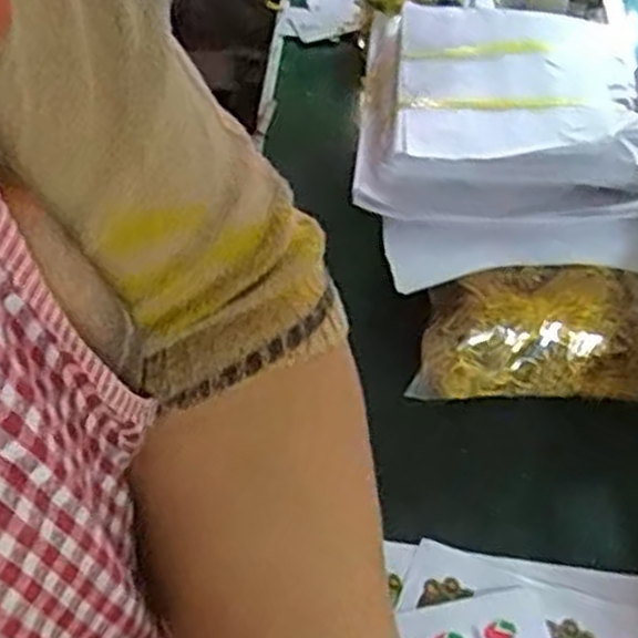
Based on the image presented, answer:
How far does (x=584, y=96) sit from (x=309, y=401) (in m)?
0.458

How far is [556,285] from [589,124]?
0.403ft

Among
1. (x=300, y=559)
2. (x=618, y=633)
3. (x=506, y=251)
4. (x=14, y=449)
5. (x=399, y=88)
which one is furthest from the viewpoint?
(x=399, y=88)

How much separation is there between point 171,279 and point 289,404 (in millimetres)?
59

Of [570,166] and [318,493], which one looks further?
[570,166]

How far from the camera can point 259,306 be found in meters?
0.306

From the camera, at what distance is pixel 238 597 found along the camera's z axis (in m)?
0.281

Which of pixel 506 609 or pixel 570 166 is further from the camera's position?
pixel 570 166

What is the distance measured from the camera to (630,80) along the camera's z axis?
669 mm

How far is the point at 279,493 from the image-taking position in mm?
289

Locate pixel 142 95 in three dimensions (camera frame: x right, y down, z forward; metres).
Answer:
(-0.048, -0.061, 0.244)

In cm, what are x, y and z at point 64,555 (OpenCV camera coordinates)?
(-6.7, 6.3, 23.1)

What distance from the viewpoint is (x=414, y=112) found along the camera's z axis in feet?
2.111

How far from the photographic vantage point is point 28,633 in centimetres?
22.2

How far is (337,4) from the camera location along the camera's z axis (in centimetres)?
95.1

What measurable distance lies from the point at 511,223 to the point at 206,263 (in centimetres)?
35.7

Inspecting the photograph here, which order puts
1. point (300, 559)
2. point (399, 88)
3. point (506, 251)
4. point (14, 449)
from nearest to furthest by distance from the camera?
point (14, 449) → point (300, 559) → point (506, 251) → point (399, 88)

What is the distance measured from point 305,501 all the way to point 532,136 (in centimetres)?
40.5

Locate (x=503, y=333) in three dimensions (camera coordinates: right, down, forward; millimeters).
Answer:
(127, 10, 585)

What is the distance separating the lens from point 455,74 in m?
0.688

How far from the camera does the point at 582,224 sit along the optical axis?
0.597m

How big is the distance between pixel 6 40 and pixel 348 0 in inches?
31.52

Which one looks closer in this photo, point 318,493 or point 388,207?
point 318,493
